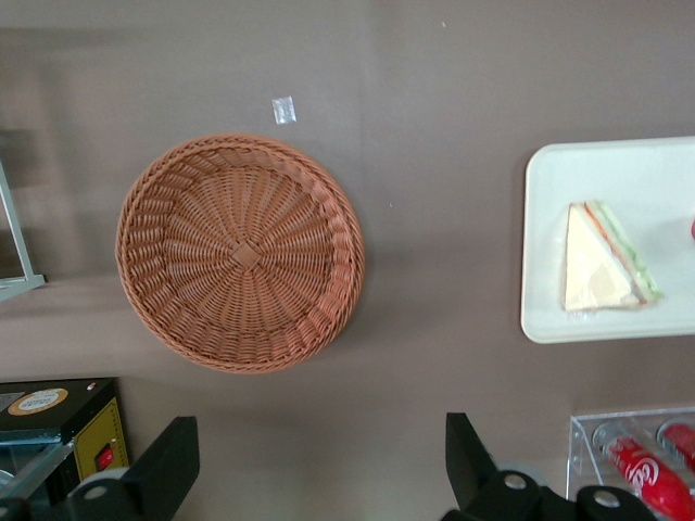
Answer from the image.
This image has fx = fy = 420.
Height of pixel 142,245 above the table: 38mm
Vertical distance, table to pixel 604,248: 18mm
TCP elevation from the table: 402mm
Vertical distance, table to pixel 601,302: 16mm
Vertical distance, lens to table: 550mm
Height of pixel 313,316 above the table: 26mm
